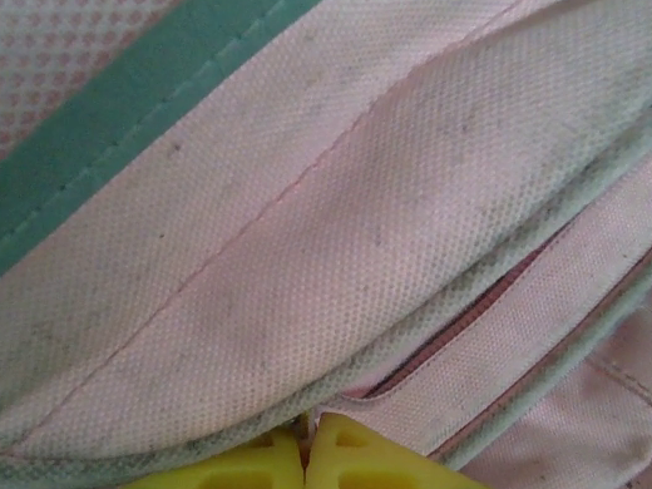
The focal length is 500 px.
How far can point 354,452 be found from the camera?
7.5 centimetres

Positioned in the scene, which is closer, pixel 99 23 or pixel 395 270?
pixel 99 23

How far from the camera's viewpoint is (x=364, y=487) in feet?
0.23

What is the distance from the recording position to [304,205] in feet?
0.26

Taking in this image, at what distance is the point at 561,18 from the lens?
80 mm

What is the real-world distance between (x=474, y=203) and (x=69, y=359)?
2.52 inches

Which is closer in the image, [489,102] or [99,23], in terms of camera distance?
[99,23]

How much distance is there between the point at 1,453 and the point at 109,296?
26 mm

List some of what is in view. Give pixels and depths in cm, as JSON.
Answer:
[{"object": "student bag", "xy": [286, 247], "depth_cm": 7.7}]

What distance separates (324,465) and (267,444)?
12 mm

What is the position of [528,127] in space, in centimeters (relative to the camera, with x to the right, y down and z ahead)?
(3.0, -1.7, 7.5)

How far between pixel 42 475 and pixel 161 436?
0.02m

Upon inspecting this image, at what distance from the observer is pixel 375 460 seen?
7.3cm

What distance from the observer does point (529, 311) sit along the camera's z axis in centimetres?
10.7

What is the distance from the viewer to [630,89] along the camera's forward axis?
0.08 m

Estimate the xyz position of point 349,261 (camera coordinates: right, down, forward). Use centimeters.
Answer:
(0.3, 0.3, 7.5)

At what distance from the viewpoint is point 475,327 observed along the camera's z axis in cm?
10.6
